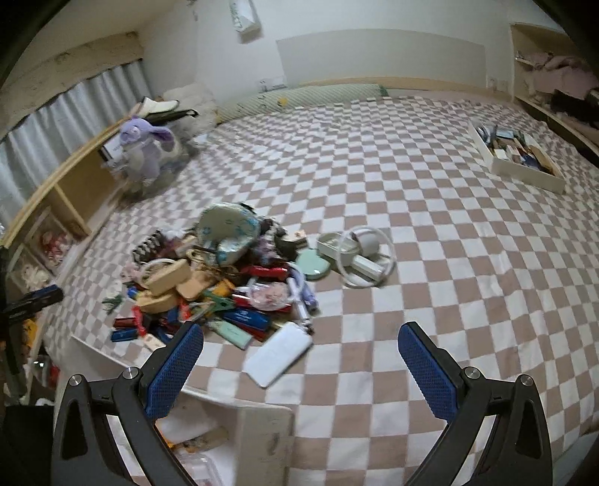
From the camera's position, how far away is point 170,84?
0.996 metres

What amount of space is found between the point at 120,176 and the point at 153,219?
0.276 metres

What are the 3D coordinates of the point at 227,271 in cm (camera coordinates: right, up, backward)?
(-10.9, -2.2, -32.5)

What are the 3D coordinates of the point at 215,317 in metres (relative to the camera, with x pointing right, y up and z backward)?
(-0.125, -0.088, -0.311)

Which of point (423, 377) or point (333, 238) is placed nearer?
point (423, 377)

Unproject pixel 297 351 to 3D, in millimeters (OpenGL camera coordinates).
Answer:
(-5, -110, -253)

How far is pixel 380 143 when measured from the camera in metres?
0.572

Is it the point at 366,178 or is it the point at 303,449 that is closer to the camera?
the point at 303,449

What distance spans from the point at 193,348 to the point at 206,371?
211 millimetres

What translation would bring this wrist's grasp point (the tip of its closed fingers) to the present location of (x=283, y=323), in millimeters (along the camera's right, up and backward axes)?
(-25, -49, -160)

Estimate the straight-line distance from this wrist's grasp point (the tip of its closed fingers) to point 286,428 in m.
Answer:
0.142

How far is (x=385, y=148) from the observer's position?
1.798ft

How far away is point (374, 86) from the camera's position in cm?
89.0

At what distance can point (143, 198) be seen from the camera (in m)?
0.684

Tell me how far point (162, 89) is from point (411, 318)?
1.760m

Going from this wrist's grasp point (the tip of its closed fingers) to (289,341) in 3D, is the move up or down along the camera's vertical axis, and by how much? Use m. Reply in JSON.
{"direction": "down", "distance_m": 0.063}

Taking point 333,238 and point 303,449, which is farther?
point 333,238

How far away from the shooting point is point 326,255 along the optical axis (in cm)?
33.8

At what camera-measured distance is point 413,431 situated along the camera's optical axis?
0.164 m

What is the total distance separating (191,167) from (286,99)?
62.5cm

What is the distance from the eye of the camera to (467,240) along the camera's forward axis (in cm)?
30.5

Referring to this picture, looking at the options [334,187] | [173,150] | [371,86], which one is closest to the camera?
[334,187]

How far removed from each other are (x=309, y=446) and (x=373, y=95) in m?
1.265

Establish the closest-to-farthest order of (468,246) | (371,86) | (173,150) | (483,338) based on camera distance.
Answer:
(483,338)
(468,246)
(173,150)
(371,86)

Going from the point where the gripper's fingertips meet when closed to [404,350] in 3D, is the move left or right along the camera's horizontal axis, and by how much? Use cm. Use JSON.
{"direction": "right", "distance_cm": 4.9}

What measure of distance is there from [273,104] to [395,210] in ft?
3.250

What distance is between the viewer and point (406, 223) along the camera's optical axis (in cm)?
36.1
